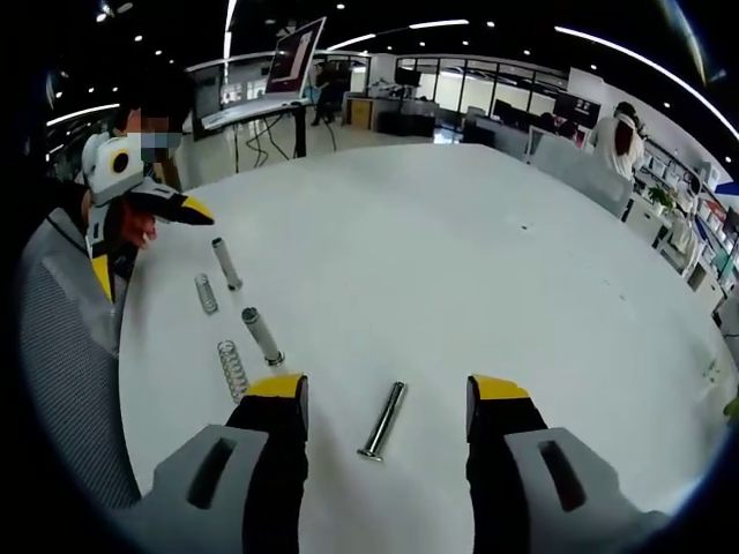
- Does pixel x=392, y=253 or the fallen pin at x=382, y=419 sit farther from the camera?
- Pixel x=392, y=253.
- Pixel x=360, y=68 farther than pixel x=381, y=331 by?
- 3.599 meters.
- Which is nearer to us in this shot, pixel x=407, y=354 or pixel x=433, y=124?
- Pixel x=407, y=354.
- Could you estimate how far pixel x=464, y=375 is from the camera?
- 0.171 meters.
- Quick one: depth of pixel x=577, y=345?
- 0.189 meters.
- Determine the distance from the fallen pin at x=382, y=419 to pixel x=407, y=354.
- 0.057 meters.
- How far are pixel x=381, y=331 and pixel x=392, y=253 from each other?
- 0.109 meters.
